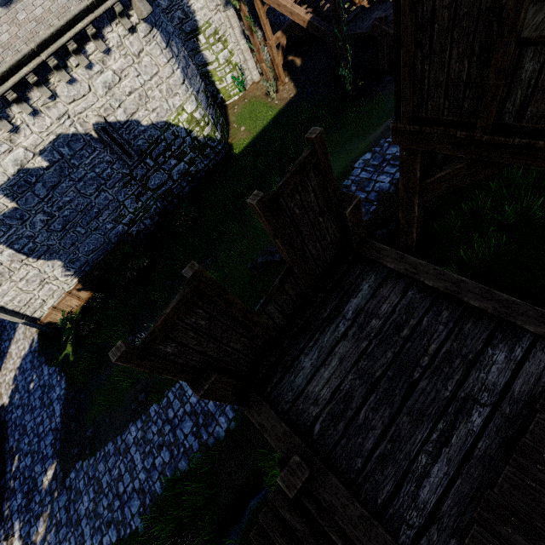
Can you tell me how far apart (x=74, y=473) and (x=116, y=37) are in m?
17.6

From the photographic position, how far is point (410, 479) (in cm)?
297

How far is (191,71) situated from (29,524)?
21.6 m

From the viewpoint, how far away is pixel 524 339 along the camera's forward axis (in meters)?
3.19

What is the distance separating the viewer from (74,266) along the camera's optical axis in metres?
14.4

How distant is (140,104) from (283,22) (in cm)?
1488

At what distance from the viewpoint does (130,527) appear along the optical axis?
26.5 feet

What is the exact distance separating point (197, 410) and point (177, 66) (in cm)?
1587

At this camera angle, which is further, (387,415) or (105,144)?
(105,144)

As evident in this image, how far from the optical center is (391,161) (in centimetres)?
815

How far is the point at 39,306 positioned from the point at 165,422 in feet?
34.5

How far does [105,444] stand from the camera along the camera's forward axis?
32.6 ft

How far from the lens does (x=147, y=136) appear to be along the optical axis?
14.1 metres

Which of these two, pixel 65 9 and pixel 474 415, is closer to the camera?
pixel 474 415

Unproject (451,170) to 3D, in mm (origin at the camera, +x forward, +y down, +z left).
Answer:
(4105, -1533, -2701)

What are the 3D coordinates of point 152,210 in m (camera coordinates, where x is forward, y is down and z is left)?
(15.95, -3.61, 7.05)

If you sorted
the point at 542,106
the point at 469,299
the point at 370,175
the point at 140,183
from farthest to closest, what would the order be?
the point at 140,183, the point at 370,175, the point at 469,299, the point at 542,106

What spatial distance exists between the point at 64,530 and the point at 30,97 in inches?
626

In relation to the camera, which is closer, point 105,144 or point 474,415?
point 474,415

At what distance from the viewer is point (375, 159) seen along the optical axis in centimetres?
849

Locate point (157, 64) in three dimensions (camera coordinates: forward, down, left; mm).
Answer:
(13086, -9998, 5500)

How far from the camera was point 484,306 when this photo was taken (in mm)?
3434

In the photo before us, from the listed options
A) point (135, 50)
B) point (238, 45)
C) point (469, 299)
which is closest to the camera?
point (469, 299)
